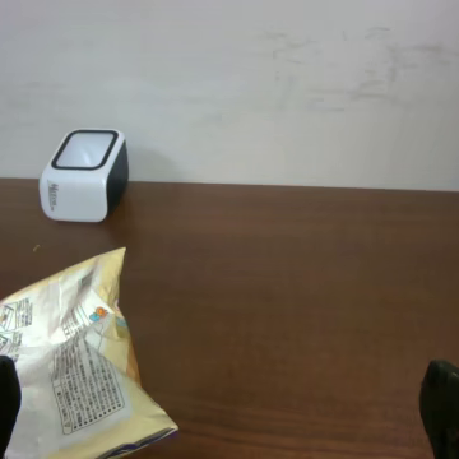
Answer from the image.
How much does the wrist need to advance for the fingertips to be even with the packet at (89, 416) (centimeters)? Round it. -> Approx. 9 centimeters.
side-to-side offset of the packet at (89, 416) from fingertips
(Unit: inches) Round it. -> 3 inches left to line up with the packet at (89, 416).
